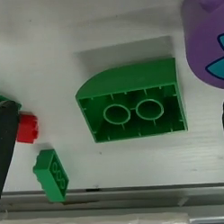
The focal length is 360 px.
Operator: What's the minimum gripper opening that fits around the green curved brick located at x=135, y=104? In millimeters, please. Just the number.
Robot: 47
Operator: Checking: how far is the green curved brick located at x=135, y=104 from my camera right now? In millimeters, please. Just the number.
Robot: 168
